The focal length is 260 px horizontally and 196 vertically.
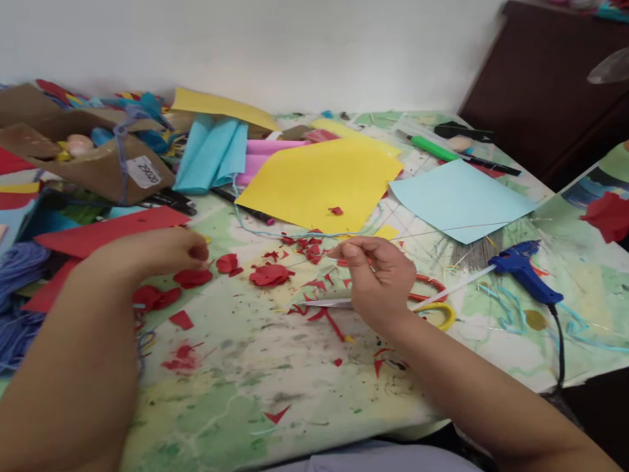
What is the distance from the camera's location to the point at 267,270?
37.6 cm

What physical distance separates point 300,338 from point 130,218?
34.9 centimetres

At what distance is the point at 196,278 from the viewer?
0.382 m

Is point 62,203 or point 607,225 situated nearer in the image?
point 607,225

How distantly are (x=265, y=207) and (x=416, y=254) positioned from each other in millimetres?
266

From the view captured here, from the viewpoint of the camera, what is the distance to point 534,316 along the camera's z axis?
0.313 metres

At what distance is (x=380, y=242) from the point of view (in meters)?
0.225

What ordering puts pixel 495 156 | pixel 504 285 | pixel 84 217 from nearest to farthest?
pixel 504 285 < pixel 84 217 < pixel 495 156

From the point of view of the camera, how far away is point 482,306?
33.0 cm

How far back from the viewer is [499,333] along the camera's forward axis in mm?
301

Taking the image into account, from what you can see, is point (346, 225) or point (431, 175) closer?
point (346, 225)

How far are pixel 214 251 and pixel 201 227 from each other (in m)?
0.071

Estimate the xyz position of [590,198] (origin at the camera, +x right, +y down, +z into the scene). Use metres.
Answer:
(0.408, -0.075, 0.340)

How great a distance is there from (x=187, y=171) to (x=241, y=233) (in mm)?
204

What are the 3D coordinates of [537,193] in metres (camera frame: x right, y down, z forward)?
(0.458, -0.117, 0.487)

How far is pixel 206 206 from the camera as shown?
48.9cm

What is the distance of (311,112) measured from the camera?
0.731 meters

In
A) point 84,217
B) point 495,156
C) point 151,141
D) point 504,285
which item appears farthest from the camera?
point 495,156

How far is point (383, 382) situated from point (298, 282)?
18.7 cm

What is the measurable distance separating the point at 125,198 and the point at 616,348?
743 mm

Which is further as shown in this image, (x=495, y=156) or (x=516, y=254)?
(x=495, y=156)

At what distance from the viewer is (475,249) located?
0.389 metres

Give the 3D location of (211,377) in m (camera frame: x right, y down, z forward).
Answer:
(-0.110, 0.205, 0.297)
